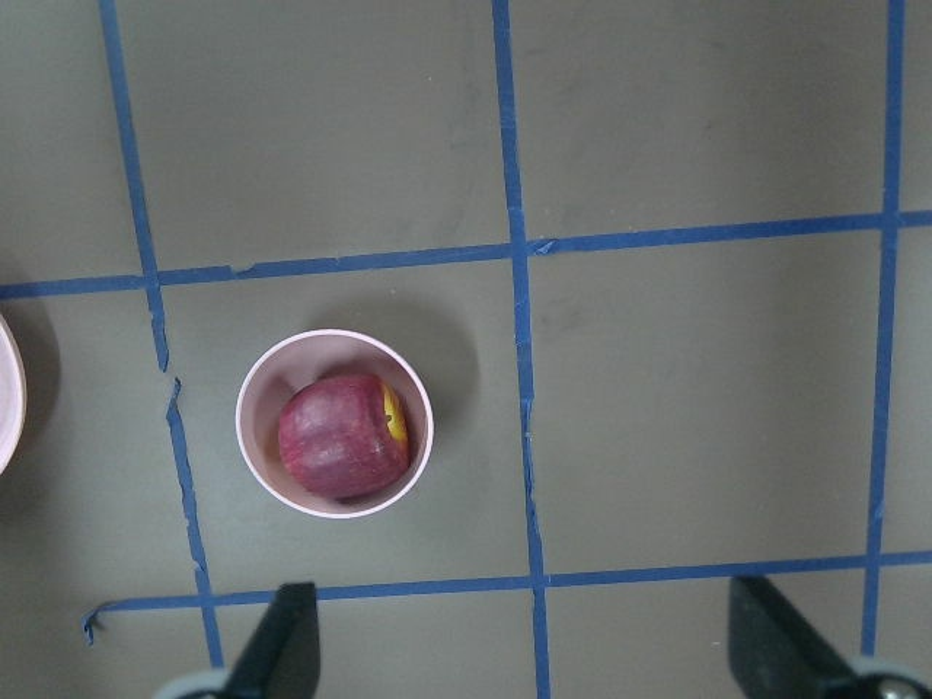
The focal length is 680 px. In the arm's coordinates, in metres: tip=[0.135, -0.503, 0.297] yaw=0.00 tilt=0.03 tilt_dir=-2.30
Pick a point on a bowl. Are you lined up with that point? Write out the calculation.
Bowl: at (312, 356)
Going straight down, the gripper lands at: (500, 380)
Gap right in the picture ≈ -0.123 m
Gap up in the picture ≈ 0.022 m
Picture right, in the arm's axes = (cos(yaw), sin(yaw)) = (cos(0.00), sin(0.00)) = (1.000, 0.000)
Picture up, in the arm's axes = (-sin(yaw), cos(yaw)) = (0.000, 1.000)
Move = gap right * picture right + gap up * picture up = -0.123 * (1.000, 0.000) + 0.022 * (0.000, 1.000) = (-0.123, 0.022) m
Goal = tip + move = (0.135, -0.503) + (-0.123, 0.022) = (0.012, -0.481) m
Length of the move = sqrt((-0.123)^2 + 0.022^2) = 0.125 m
Lined up (within 0.02 m)? 0.125 >= 0.02, so no
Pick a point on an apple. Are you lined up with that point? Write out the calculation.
Apple: at (341, 425)
Going straight down, the gripper lands at: (500, 380)
Gap right in the picture ≈ -0.096 m
Gap up in the picture ≈ -0.015 m
Picture right, in the arm's axes = (cos(yaw), sin(yaw)) = (cos(0.00), sin(0.00)) = (1.000, 0.000)
Picture up, in the arm's axes = (-sin(yaw), cos(yaw)) = (0.000, 1.000)
Move = gap right * picture right + gap up * picture up = -0.096 * (1.000, 0.000) + (-0.015) * (0.000, 1.000) = (-0.096, -0.015) m
Goal = tip + move = (0.135, -0.503) + (-0.096, -0.015) = (0.039, -0.518) m
Length of the move = sqrt((-0.096)^2 + (-0.015)^2) = 0.097 m
Lined up (within 0.02 m)? 0.097 >= 0.02, so no
